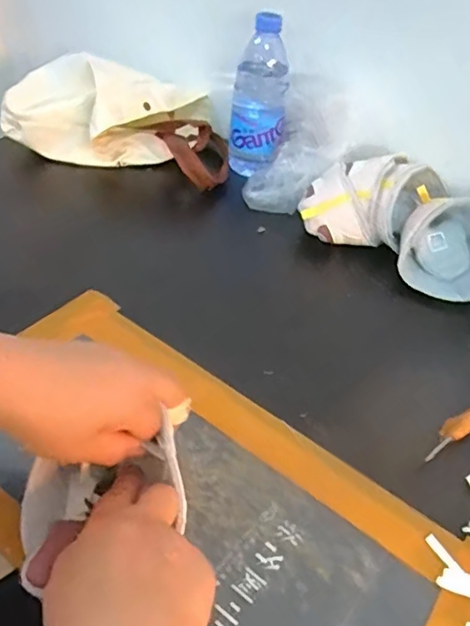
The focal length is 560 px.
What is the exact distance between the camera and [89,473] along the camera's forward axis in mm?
397

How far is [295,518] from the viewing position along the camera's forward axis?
397mm

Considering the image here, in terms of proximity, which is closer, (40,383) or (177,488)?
(40,383)

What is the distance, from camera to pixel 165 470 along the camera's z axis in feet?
1.221

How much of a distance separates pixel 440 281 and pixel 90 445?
43.5cm

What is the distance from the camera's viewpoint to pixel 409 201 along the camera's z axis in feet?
2.239

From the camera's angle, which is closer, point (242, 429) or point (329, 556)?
point (329, 556)

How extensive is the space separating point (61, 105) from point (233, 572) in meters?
0.613

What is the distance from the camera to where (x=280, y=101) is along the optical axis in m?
0.726

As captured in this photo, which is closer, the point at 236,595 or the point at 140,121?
the point at 236,595

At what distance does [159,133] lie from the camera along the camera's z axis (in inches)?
29.15

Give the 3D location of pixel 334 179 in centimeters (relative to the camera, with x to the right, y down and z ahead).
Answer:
(11.5, -15.4, 64.9)

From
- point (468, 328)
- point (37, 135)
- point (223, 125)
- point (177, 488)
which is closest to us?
point (177, 488)

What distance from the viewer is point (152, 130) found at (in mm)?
740

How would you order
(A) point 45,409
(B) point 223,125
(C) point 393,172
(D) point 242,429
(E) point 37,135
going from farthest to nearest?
(B) point 223,125, (E) point 37,135, (C) point 393,172, (D) point 242,429, (A) point 45,409

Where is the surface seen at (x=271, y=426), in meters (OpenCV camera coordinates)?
(0.030, 0.093, 0.461)

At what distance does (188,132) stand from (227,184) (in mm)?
137

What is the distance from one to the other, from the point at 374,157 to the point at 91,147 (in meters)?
0.368

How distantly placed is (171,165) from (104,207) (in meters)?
0.115

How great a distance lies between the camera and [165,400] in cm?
39.4

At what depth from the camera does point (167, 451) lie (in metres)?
0.375

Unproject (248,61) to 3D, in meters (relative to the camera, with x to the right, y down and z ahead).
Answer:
(0.017, -0.315, 0.709)

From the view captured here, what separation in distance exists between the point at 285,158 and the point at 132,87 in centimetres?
22.6
